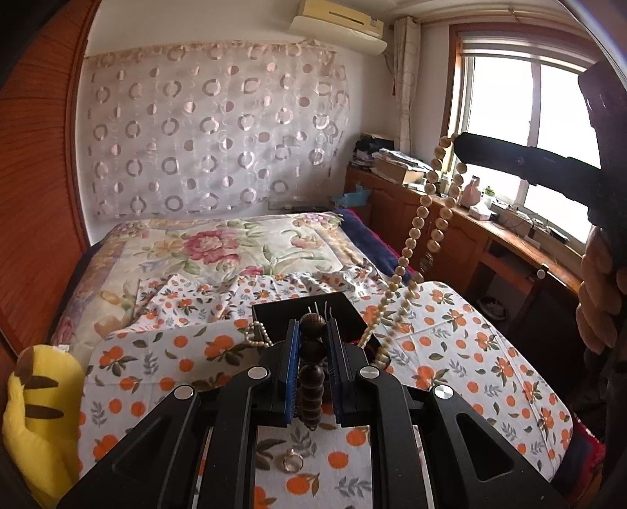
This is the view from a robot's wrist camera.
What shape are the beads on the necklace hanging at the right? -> round, like small balls
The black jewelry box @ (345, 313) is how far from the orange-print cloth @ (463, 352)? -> ~0.214 metres
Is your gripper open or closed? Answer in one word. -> Closed
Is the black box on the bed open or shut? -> The black box is open.
